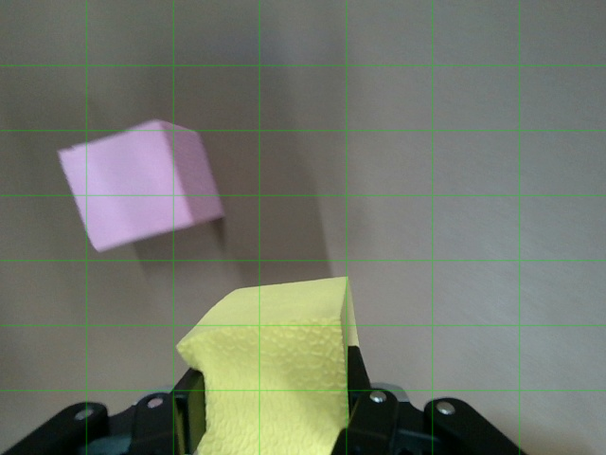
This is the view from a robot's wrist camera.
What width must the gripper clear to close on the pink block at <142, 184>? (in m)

0.058 m.

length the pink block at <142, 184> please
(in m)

0.081 m.

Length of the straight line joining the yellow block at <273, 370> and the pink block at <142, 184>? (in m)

0.128 m.

